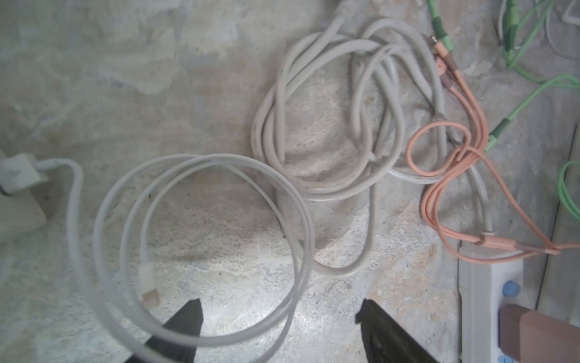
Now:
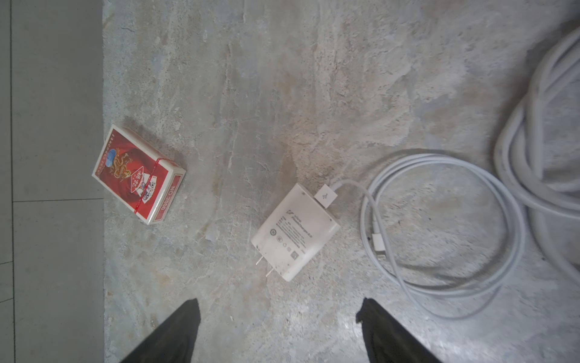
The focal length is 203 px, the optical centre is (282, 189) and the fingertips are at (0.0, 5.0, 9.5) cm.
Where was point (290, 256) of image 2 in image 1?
out of view
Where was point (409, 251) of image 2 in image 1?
[160, 234]
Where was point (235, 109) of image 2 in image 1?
out of view
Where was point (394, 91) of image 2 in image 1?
[157, 24]
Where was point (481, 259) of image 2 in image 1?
[236, 240]
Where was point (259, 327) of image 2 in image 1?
out of view
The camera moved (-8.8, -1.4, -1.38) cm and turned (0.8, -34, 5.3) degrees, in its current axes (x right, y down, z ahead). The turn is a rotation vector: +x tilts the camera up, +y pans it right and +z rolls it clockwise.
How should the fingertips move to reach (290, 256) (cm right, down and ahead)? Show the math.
In image 1: out of view, so can't triangulate
Depth by eye ≈ 15.5 cm
Right of the camera ≈ 0.7 cm
Down from the camera ≈ 4.7 cm
From the fingertips = (right, down, depth) - fingertips = (0.7, 4.7, 15.5) - (0.0, 5.0, 9.5) = (0.7, -0.3, 6.0) cm
If I closed now, would that point be between the fingertips? no
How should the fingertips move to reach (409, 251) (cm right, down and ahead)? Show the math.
In image 1: (160, 234)
Lens distortion: small
Without the rotation = (160, 234) rotated by (-0.8, 34, -5.3) degrees = (296, 235)
Shift in x = 296 - 409 = -113 px
Pixels from centre = 296 - 282 = 14 px
Depth = (focal length · move right - pixels from centre · move ahead) / shift = (203 · (-8.8) - 14 · (-1.38)) / (-113) = (-1786.4 - (-19.32)) / (-113) = -1767.08 / (-113) = 15.6 cm
Right of the camera ≈ 9.8 cm
Down from the camera ≈ 4.5 cm
From the fingertips = (right, down, depth) - fingertips = (9.8, 4.5, 15.6) - (0.0, 5.0, 9.5) = (9.8, -0.5, 6.1) cm
If I closed now, would that point be between the fingertips? no
